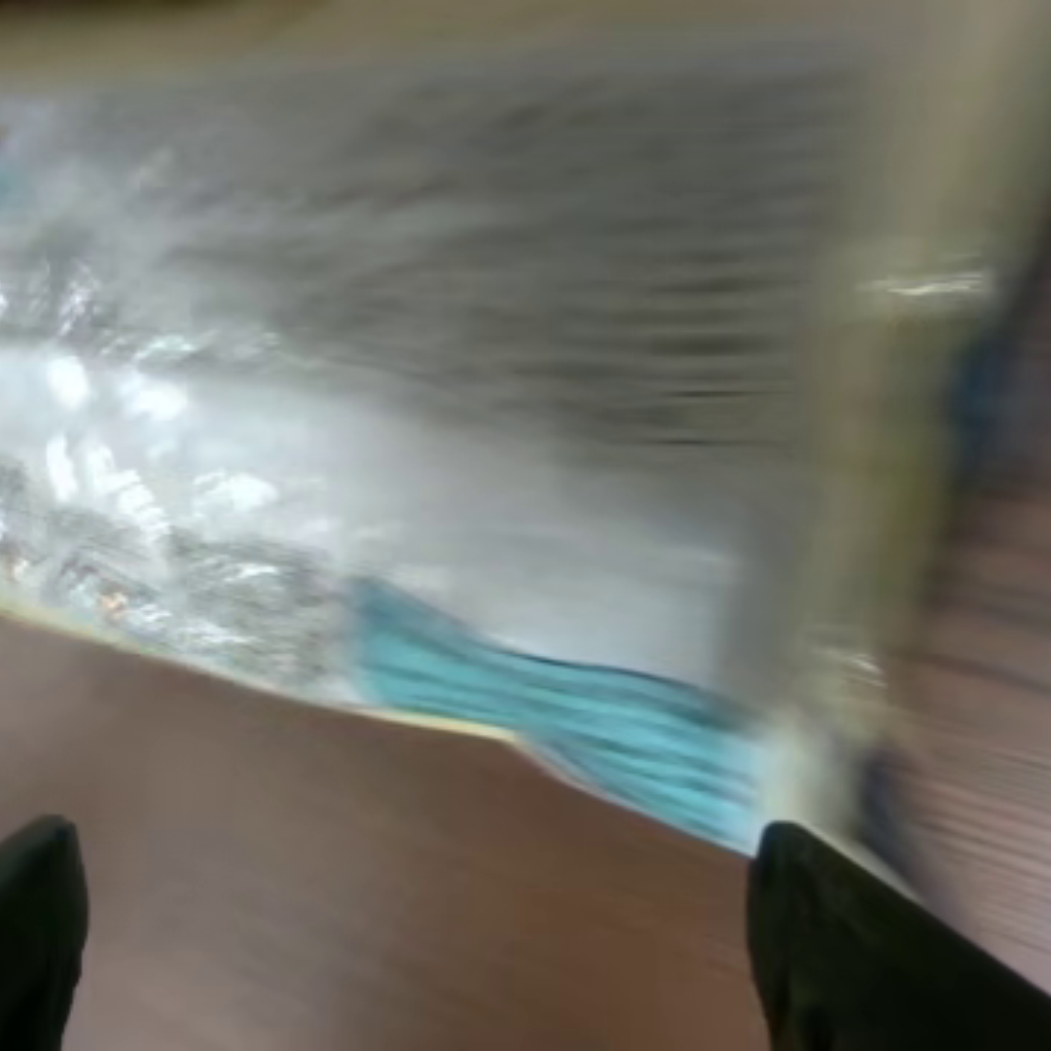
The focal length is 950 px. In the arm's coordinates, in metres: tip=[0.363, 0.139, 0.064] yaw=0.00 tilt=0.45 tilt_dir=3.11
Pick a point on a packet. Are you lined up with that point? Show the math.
Packet: pixel (360, 380)
Spot straight below the gripper: (607, 574)
Offset right in the image ≈ -0.046 m
Offset up in the image ≈ 0.027 m
Image right, in the arm's axes = (cos(yaw), sin(yaw)) = (cos(0.00), sin(0.00)) = (1.000, 0.000)
Image up, in the arm's axes = (-sin(yaw), cos(yaw)) = (0.000, 1.000)
Move = offset right × image right + offset up × image up = -0.046 × (1.000, 0.000) + 0.027 × (0.000, 1.000) = (-0.046, 0.027) m
New position = tip + move = (0.363, 0.139) + (-0.046, 0.027) = (0.317, 0.166) m
Distance to move = √((-0.046)² + 0.027²) = 0.053 m
Lined up (within 0.02 m)? 0.053 ≥ 0.02, so no
